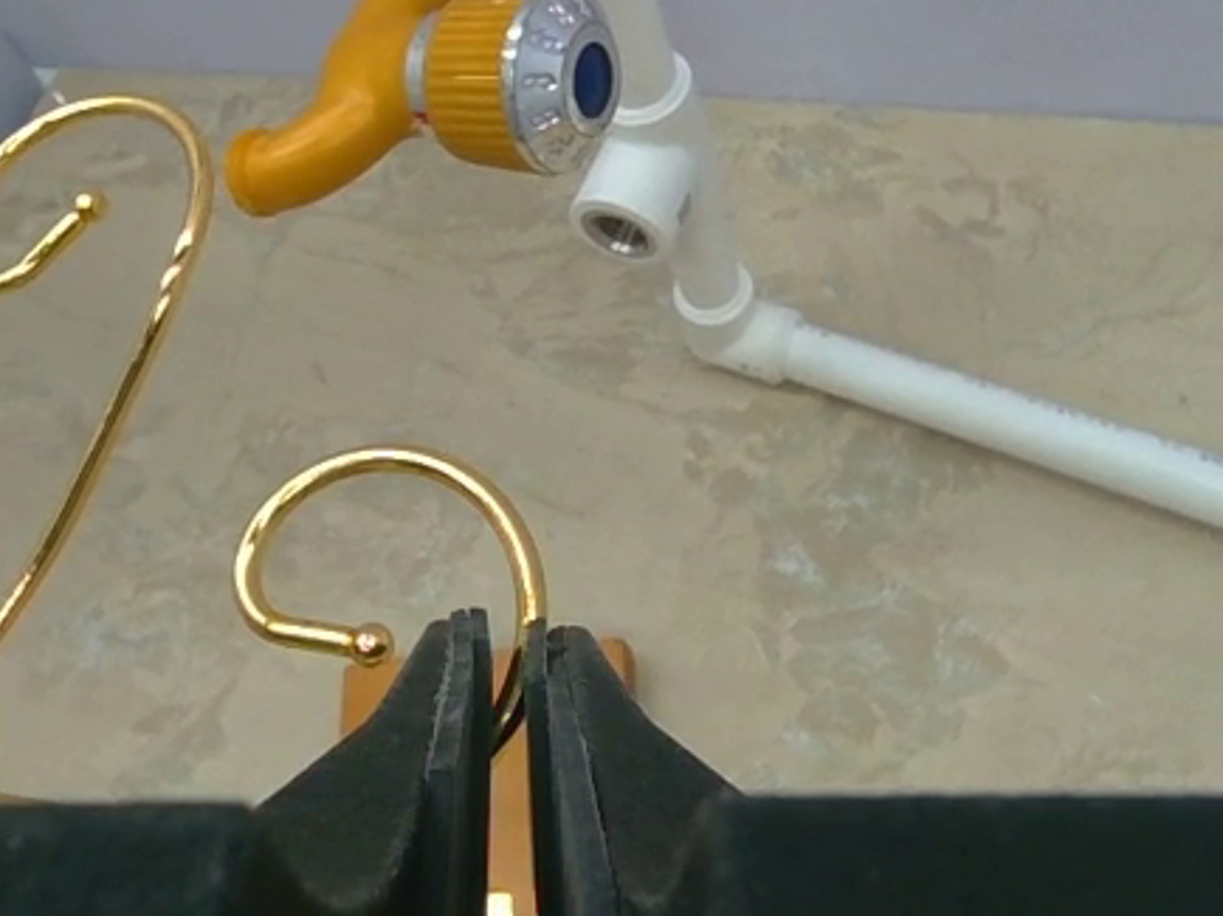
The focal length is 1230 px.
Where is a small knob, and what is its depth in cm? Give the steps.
Position in the image: (511, 57)
Edge pixels: (410, 78), (618, 78)
Size in pixels = 618 - 410 = 208 px
Real size ≈ 4.3 cm
Distance from the camera = focal length · real size / size in pixels = 1230 · 4.3 / 208 = 25.4 cm
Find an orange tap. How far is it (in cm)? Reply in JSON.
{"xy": [302, 159], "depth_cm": 27.0}
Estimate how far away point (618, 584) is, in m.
0.516
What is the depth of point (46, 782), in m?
0.548
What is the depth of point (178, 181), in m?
0.705
